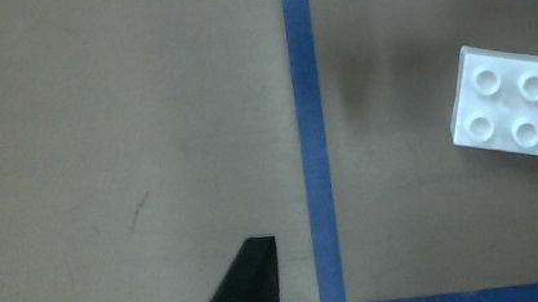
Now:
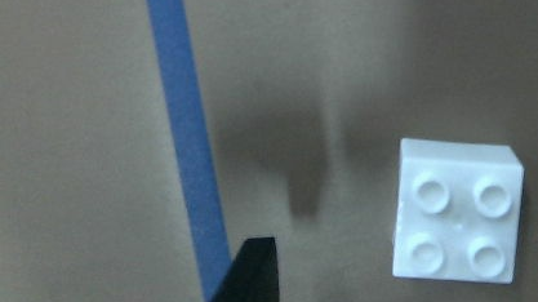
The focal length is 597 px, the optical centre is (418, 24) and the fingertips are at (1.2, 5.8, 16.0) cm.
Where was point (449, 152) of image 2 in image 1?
[500, 54]
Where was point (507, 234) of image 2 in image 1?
out of view
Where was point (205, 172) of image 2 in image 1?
[310, 63]
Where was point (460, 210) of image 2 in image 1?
[507, 96]
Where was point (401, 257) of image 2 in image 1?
[461, 129]
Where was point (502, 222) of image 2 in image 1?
out of view
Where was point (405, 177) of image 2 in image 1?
[467, 68]
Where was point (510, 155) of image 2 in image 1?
out of view
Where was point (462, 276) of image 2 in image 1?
[507, 146]
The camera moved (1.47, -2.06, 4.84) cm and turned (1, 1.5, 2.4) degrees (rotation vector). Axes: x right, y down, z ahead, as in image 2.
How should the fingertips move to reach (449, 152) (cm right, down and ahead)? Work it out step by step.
Same point in image 1: (500, 54)
Lens distortion: small
With the camera's turn undone = (500, 54) rotated by (-1, -1.5, -2.4) degrees = (486, 61)
Parallax in y = 61 - 152 = -91 px
Pixels from centre = 61 - 24 = 37 px
Depth = (focal length * move down - pixels from centre * move ahead) / parallax = (597 * (-2.06) - 37 * 4.84) / (-91) = (-1229.82 - 179.08) / (-91) = -1408.9 / (-91) = 15.5 cm
Right of the camera = (x - centre x) * depth / focal length = (449 - 418) * 15.5 / 597 = 0.8 cm
Down from the camera = (y - centre y) * depth / focal length = (152 - 24) * 15.5 / 597 = 3.3 cm
From the fingertips = (right, down, depth) - fingertips = (0.8, 3.3, 15.5) - (1.2, 5.8, 16.0) = (-0.4, -2.5, -0.5) cm
Between the fingers? no
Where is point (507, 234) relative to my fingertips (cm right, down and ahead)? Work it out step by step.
Same point in image 1: out of view, so can't triangulate
Depth: about 15.3 cm
Right of the camera = (x - centre x) * depth / focal length = (507 - 418) * 15.3 / 597 = 2.3 cm
Down from the camera = (y - centre y) * depth / focal length = (234 - 24) * 15.3 / 597 = 5.4 cm
From the fingertips = (right, down, depth) - fingertips = (2.3, 5.4, 15.3) - (1.2, 5.8, 16.0) = (1.1, -0.4, -0.7) cm
Between the fingers? yes
